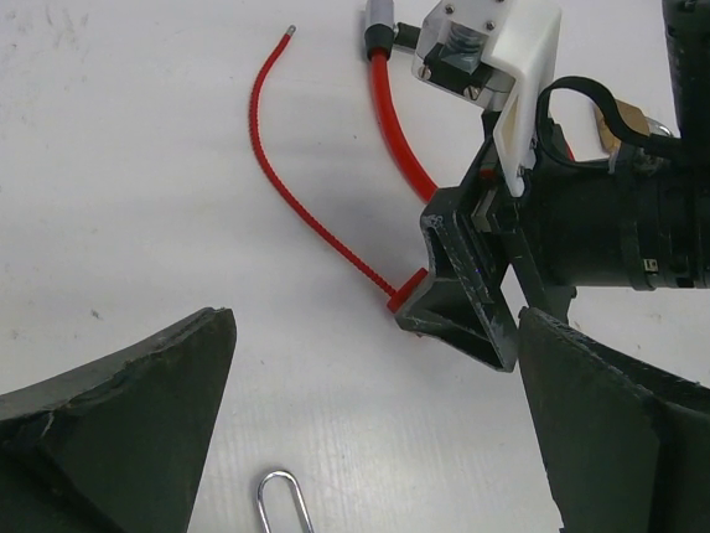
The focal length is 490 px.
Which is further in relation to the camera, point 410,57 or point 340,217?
point 410,57

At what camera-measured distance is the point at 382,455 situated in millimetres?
274

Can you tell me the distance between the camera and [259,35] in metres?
0.37

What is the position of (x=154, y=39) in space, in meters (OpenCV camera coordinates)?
(-0.139, -0.157, 0.336)

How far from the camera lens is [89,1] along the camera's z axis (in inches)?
13.03

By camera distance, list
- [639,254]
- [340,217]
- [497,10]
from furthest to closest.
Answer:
[340,217] > [639,254] > [497,10]

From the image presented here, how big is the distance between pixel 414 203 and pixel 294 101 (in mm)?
115

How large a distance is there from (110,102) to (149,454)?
0.27 metres

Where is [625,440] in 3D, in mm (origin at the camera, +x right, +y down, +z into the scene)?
(47, 30, 82)

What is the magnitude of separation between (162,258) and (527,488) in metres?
0.26

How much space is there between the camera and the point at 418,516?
26.7 centimetres

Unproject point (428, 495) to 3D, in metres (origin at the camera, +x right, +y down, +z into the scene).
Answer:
(0.041, 0.129, 0.273)

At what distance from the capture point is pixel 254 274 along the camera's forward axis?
0.29 meters

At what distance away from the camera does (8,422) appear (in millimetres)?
63

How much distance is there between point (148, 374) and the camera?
98 mm

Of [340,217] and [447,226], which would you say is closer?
[447,226]

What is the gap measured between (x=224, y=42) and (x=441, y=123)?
0.582 feet

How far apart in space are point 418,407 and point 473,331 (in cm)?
7.0

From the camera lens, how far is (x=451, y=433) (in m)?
0.29

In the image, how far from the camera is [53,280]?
0.837ft

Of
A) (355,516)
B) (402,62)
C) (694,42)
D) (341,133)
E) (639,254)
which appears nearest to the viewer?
(694,42)

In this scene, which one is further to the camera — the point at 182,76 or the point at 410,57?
the point at 410,57

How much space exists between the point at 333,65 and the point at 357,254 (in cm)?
16.5
